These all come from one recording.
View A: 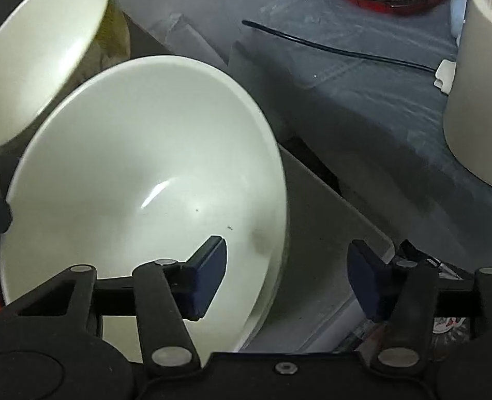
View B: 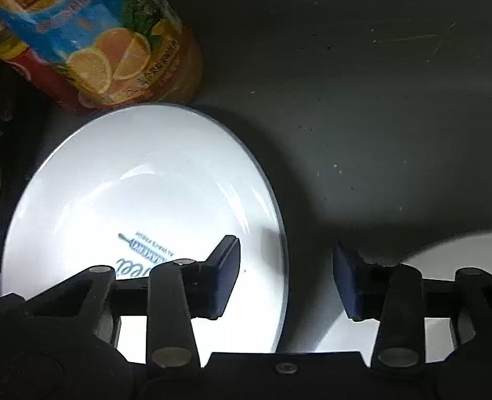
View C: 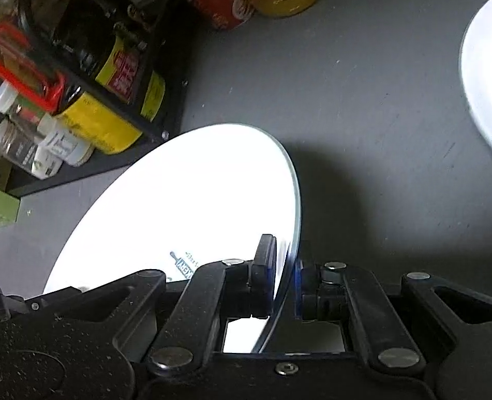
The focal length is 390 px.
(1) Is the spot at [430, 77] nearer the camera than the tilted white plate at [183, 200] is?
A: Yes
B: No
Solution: B: No
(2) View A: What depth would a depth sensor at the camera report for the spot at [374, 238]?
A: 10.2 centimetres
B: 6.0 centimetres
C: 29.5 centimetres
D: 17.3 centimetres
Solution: D: 17.3 centimetres
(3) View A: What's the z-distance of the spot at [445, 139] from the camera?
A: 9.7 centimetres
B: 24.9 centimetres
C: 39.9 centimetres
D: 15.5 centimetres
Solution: C: 39.9 centimetres
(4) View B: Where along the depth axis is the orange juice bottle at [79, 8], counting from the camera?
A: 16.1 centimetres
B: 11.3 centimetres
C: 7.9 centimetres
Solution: A: 16.1 centimetres
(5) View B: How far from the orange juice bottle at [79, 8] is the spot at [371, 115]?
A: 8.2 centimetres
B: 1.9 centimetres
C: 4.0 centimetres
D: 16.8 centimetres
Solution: D: 16.8 centimetres
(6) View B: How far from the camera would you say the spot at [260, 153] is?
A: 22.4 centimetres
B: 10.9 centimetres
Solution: A: 22.4 centimetres
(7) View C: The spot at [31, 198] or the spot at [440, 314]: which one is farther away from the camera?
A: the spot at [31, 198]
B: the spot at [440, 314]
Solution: A: the spot at [31, 198]
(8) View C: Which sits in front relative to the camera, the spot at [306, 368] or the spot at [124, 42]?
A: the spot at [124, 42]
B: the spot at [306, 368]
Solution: B: the spot at [306, 368]
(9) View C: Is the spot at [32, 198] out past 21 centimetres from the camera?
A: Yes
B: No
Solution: A: Yes
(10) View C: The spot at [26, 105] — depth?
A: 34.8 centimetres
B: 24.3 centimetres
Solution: A: 34.8 centimetres
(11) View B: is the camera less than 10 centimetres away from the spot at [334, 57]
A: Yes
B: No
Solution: B: No
